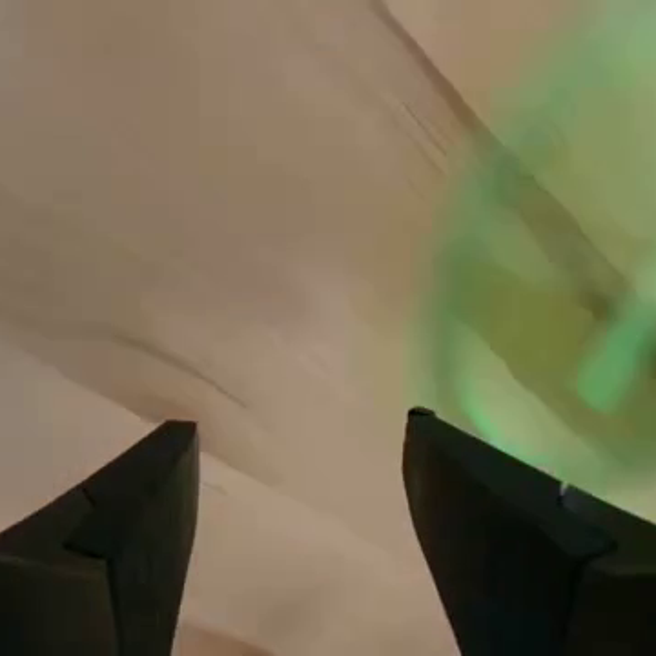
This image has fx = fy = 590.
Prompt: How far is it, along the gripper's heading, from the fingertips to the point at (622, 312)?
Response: 5.4 cm

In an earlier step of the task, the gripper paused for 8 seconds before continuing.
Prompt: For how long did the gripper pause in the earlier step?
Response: 8 seconds

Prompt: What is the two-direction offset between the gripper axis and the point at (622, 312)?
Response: right by 8.8 cm; up by 0.6 cm

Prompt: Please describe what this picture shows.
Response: The picture shows an open gripper above a pale beige surface with darker diagonal streaks, with a blurry, translucent green object partly in view at the right.

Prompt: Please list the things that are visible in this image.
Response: Two gripper fingers, a blurry translucent object with a curved edge, and a pale surface with diagonal streaks are visible.

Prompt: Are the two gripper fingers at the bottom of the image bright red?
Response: No, the gripper fingers are black.

